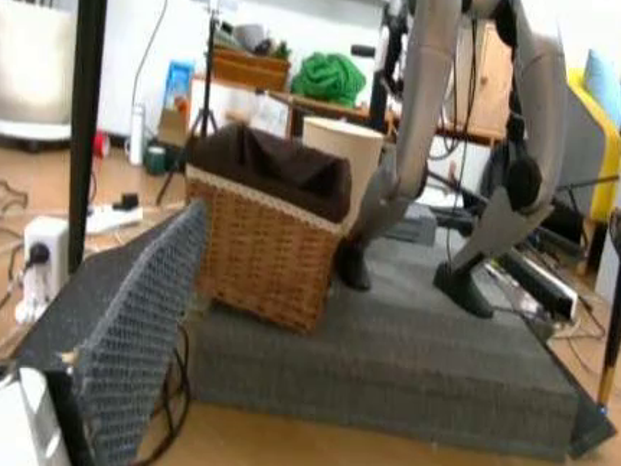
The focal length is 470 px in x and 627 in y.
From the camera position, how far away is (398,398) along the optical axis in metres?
0.906

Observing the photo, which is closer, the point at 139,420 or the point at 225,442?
the point at 139,420

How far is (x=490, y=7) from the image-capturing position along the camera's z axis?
102.0cm

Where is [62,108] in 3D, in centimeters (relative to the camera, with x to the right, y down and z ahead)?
(-115.1, -44.0, 227.8)

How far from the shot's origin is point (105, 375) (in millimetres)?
80

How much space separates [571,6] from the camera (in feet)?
7.675

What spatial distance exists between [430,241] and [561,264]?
85.4 centimetres

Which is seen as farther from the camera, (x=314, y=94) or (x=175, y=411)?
(x=314, y=94)

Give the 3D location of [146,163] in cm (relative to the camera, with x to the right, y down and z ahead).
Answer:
(-80.0, -26.1, 237.5)

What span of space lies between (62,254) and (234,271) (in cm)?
41.7

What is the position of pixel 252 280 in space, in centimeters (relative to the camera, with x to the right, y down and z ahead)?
(-11.0, 6.9, 94.3)

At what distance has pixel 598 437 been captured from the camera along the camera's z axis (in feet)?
2.940

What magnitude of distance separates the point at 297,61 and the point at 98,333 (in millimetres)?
2532

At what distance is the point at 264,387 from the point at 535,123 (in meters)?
0.715

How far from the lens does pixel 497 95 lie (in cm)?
226.3

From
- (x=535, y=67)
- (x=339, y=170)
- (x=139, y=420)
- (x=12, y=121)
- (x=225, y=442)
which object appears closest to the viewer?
(x=139, y=420)

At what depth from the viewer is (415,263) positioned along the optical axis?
1426 millimetres

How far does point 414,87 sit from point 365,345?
0.418 meters

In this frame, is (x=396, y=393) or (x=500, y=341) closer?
(x=396, y=393)

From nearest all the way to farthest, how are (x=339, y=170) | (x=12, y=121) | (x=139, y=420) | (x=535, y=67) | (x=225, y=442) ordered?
(x=139, y=420)
(x=225, y=442)
(x=535, y=67)
(x=339, y=170)
(x=12, y=121)

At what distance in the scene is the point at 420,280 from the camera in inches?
51.19

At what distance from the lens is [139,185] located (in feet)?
6.896

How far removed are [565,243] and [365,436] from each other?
63.20 inches
